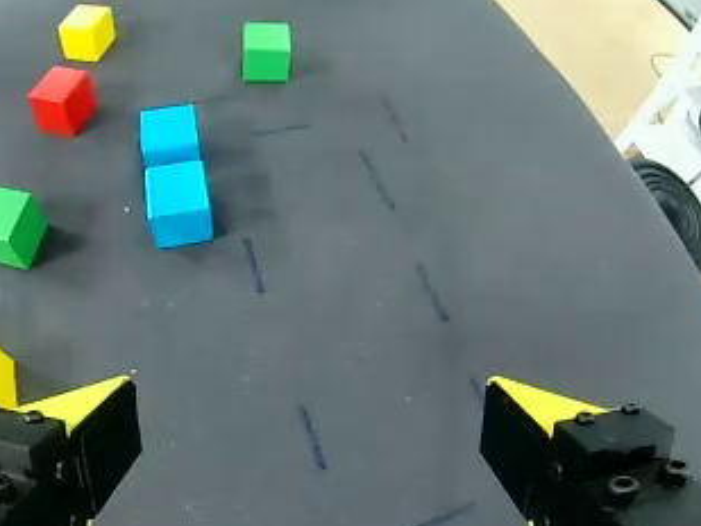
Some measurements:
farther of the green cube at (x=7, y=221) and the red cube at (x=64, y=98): red cube
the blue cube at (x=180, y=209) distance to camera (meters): 0.216
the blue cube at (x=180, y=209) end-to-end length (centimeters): 4.2
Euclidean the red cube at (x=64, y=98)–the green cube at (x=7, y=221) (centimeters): 8.7
